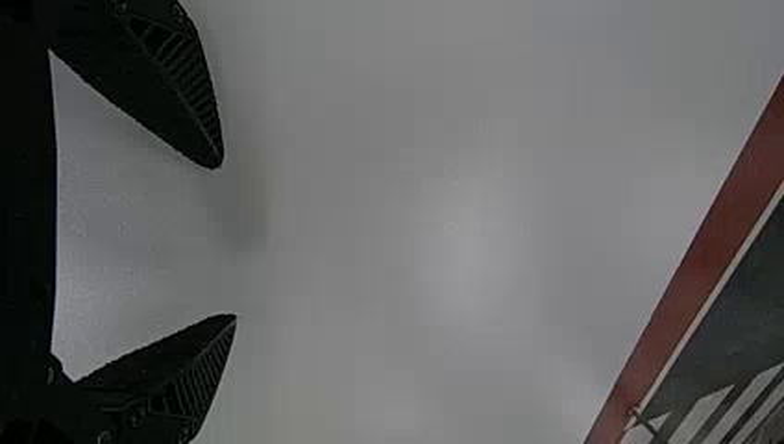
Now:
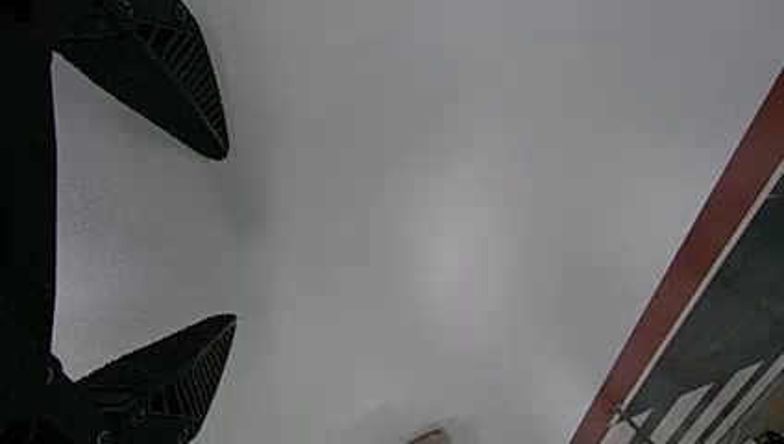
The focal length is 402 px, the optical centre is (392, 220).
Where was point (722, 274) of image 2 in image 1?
[739, 272]
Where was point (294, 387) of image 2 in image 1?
[280, 392]
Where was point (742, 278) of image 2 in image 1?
[760, 276]
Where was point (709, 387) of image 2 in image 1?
[729, 389]
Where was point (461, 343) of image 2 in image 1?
[459, 344]
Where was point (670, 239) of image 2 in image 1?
[681, 231]
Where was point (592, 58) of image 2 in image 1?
[589, 32]
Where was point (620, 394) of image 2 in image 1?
[635, 397]
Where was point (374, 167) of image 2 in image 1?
[353, 153]
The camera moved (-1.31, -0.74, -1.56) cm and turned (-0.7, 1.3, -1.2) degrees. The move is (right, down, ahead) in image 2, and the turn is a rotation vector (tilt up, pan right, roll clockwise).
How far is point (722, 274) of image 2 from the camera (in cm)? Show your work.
Match in image 1: (739, 272)
Lens distortion: small
Without the rotation = (739, 272) rotated by (0.7, -1.3, 1.2) degrees = (722, 273)
Disparity in y = 273 − 274 = -1 px, too small to triangulate
Depth by eye ≈ 257.6 cm
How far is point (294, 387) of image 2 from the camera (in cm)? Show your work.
Match in image 1: (280, 392)
Lens distortion: small
Without the rotation = (280, 392) rotated by (0.7, -1.3, 1.2) degrees = (267, 385)
Disparity in x = 267 − 294 = -27 px
Pixels from centre = 267 − 392 = -125 px
Depth = (focal length × move right − pixels from centre × move ahead) ÷ disparity = (402 × (-1.31) − (-125) × (-1.56)) ÷ (-27) = (-526.62 − 195) ÷ (-27) = -721.62 ÷ (-27) = 26.7 cm
